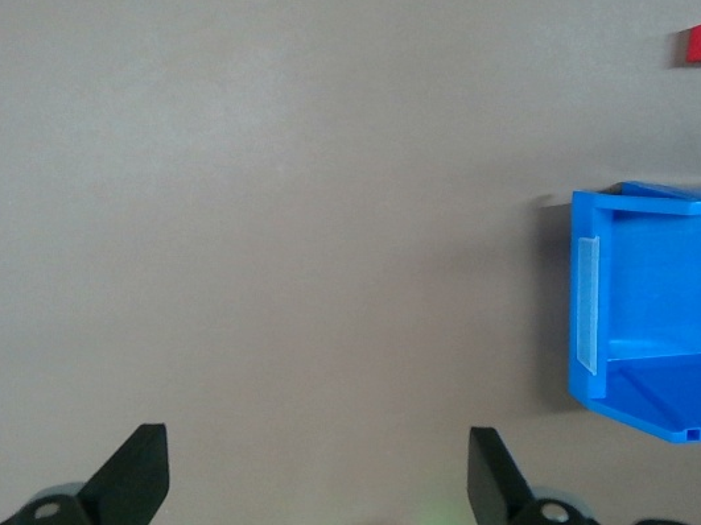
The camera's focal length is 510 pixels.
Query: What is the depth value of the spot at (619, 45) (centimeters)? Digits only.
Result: 53.0
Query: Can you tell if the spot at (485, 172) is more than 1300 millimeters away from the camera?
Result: no
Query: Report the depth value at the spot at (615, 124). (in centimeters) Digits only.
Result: 54.9
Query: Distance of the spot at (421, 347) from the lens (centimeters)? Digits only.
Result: 62.1
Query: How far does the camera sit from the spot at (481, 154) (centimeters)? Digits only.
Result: 56.4
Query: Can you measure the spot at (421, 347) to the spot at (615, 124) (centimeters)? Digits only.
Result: 33.0
